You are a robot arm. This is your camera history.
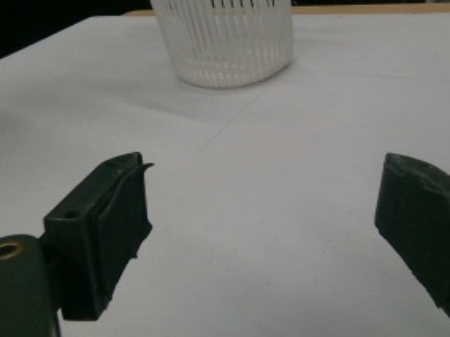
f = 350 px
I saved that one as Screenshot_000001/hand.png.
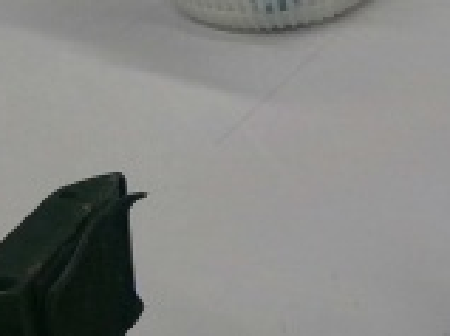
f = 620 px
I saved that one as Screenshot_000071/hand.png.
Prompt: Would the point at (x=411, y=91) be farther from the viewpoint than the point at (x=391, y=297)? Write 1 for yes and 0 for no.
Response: 1

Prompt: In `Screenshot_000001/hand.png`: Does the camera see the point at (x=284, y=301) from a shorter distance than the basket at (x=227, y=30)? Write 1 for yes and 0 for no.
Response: 1

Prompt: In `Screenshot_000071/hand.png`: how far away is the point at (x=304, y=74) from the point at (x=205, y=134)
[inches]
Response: It's about 2.1 inches.

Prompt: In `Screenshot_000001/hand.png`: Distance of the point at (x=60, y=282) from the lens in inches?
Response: I'd estimate 2.8 inches.

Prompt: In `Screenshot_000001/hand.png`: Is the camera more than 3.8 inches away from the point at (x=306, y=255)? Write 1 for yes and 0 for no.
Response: 1

